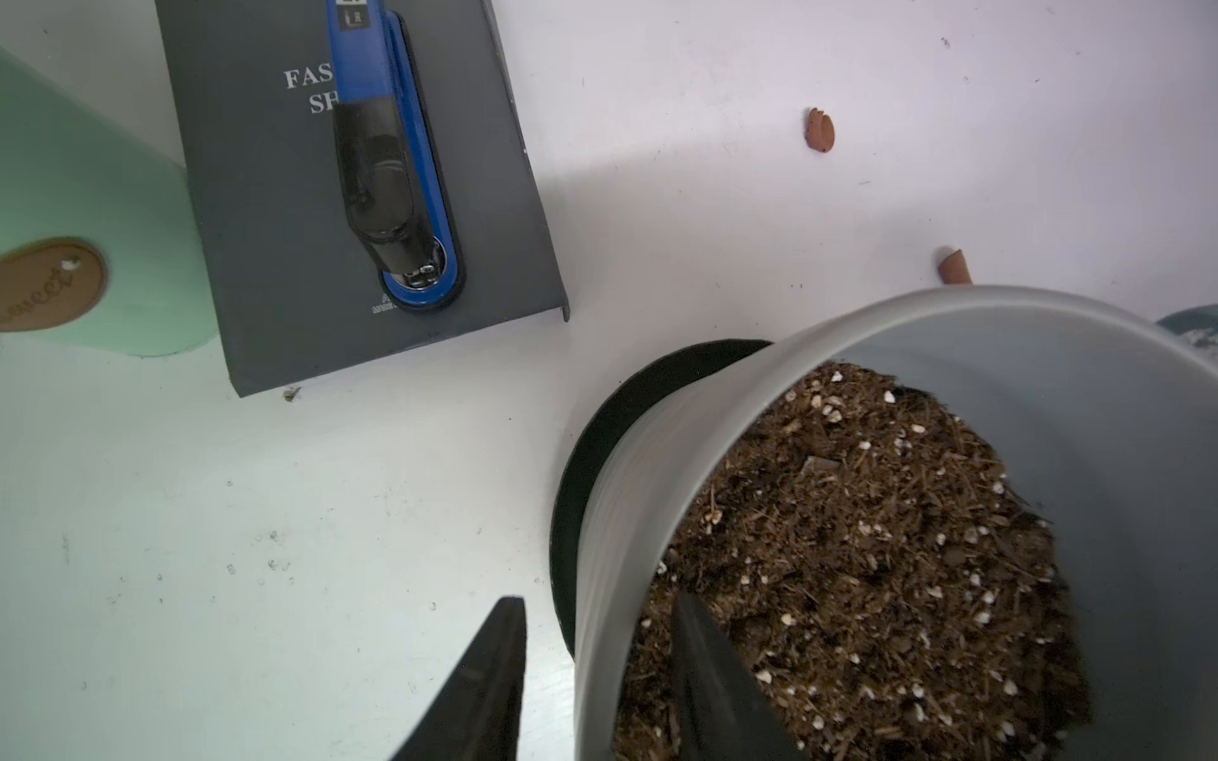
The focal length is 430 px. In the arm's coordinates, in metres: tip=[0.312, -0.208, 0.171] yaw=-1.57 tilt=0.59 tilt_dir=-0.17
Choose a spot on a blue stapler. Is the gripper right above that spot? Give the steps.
Blue stapler: pixel (395, 165)
Going straight down, the gripper lands at: (572, 499)
Gap right in the picture ≈ -0.075 m
Gap up in the picture ≈ 0.137 m
Picture right, in the arm's axes = (cos(yaw), sin(yaw)) = (cos(-1.57), sin(-1.57)) = (0.001, -1.000)
Picture up, in the arm's axes = (-sin(yaw), cos(yaw)) = (1.000, 0.001)
Move = gap right · picture right + gap up · picture up = -0.075 · (0.001, -1.000) + 0.137 · (1.000, 0.001) = (0.137, 0.075) m
Target = tip + move = (0.312, -0.208) + (0.137, 0.075) = (0.449, -0.133) m
Length of the move = √(0.137² + 0.075²) = 0.156 m
Lined up (within 0.02 m)? 0.156 ≥ 0.02, so no
